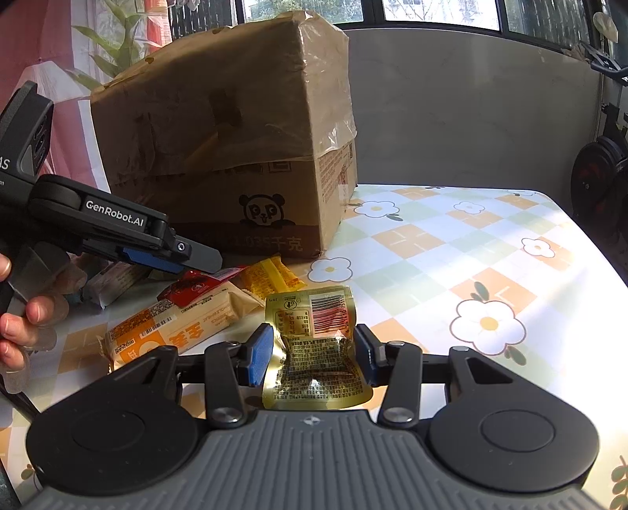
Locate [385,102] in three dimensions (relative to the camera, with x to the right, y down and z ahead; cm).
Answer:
(36.7, -77.3, 127.3)

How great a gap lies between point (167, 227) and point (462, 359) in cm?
15.6

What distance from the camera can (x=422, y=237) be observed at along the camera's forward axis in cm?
28.8

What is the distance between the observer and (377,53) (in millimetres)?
1139

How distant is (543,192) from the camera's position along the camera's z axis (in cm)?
125.9

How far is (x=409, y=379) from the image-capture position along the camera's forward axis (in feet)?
0.233

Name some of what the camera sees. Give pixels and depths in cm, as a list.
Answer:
- gold foil snack packet (316, 353): 14.3 cm
- orange bar (173, 326): 17.6 cm
- table (471, 255): 24.8 cm
- red packet (192, 288): 20.3 cm

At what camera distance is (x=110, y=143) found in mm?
279

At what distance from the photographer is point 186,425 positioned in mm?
50

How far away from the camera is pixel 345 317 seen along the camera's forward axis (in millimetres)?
162

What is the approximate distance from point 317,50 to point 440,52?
134.1cm

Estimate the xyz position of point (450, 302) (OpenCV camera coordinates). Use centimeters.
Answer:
(10.4, 3.2, 20.0)

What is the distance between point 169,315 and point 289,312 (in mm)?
84

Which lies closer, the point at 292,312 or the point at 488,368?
the point at 488,368

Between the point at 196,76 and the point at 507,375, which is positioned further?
the point at 196,76

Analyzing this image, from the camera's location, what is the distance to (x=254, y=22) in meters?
0.170

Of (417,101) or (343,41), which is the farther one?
(417,101)

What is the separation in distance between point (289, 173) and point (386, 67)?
1327mm
